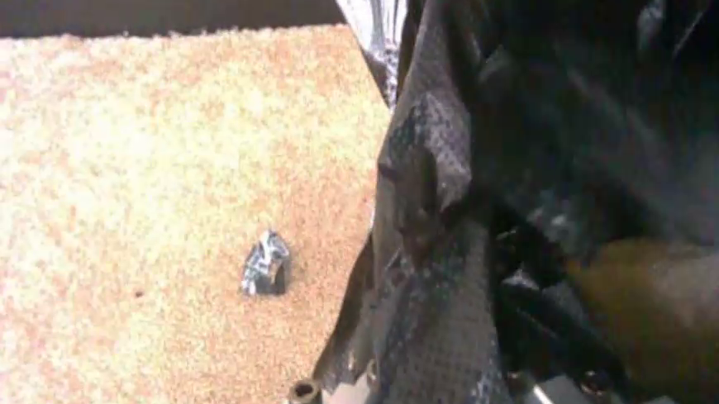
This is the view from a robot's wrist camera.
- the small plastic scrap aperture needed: 35 mm.
